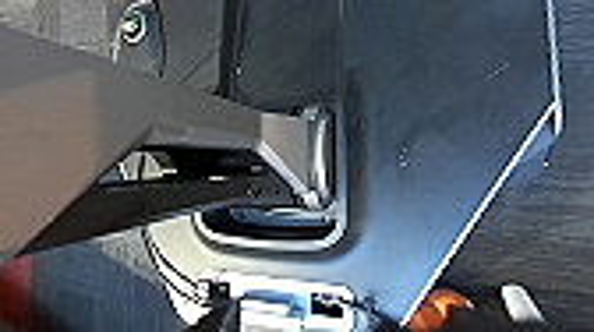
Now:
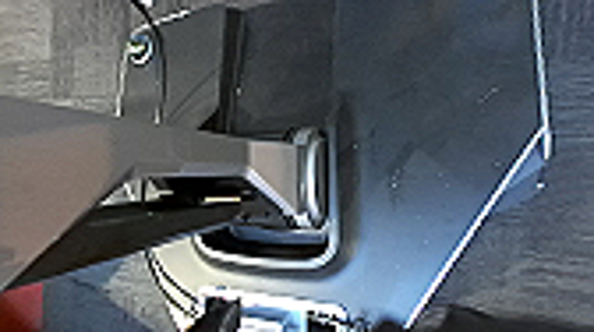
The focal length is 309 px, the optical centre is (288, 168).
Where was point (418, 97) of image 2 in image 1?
[427, 73]
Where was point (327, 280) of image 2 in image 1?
[333, 262]
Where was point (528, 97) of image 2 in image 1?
[539, 72]
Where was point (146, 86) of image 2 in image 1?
[142, 65]
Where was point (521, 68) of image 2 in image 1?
[533, 43]
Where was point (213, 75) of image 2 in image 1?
[214, 54]
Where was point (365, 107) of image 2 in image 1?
[373, 85]
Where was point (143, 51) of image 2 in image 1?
[136, 29]
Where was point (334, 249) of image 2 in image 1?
[341, 229]
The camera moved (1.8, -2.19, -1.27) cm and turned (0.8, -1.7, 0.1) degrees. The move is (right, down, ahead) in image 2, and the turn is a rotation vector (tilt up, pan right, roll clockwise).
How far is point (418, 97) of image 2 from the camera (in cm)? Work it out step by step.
Same point in image 1: (427, 73)
Lens distortion: small
With the camera's turn undone = (427, 73) rotated by (-0.8, 1.7, -0.1) degrees = (437, 76)
Shift in y = 76 - 97 = -21 px
Pixels from centre = 76 - 168 = -92 px
Depth = (focal length * move down - pixels from centre * move ahead) / shift = (309 * (-2.19) - (-92) * (-1.27)) / (-21) = (-676.71 - 116.84) / (-21) = -793.55 / (-21) = 37.8 cm
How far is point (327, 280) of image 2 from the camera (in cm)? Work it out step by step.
Same point in image 1: (333, 262)
Lens distortion: small
With the camera's turn undone = (333, 262) rotated by (-0.8, 1.7, -0.1) degrees = (343, 267)
Shift in x = 343 - 327 = 16 px
Pixels from centre = 343 - 288 = 55 px
Depth = (focal length * move right - pixels from centre * move ahead) / shift = (309 * 1.8 - 55 * (-1.27)) / 16 = (556.2 - (-69.85)) / 16 = 626.05 / 16 = 39.1 cm
